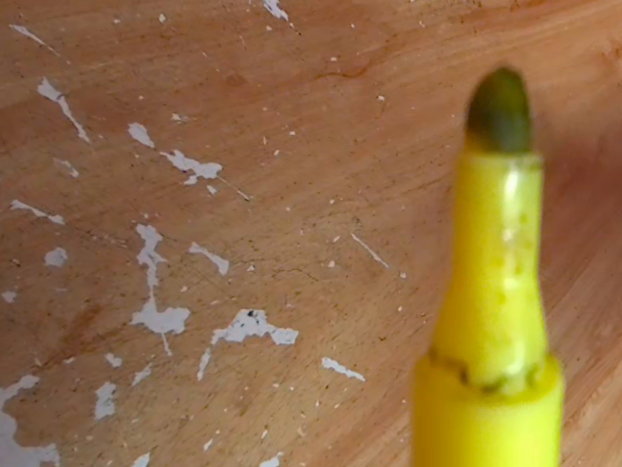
**Depth-wise, which is further back, the surface at (111,178) or the surface at (388,62)? Reply in plain English.**
The surface at (388,62) is the more distant one.

**From the camera's point of view, is the surface at (188,414) more than 40 cm away? Write 1 for yes and 0 for no.**
0

**What's the camera's distance to the surface at (554,391)? Reply in plain English.**
That's 6.0 cm.

**Need the farther of the surface at (186,112) and the surface at (368,108) from the camera. Reply in plain English.**
The surface at (368,108) lies farther out.

**How far would I have to move to get from the surface at (188,414) to the surface at (111,178) in a straight line? Reply in plain English.**
approx 7.8 cm

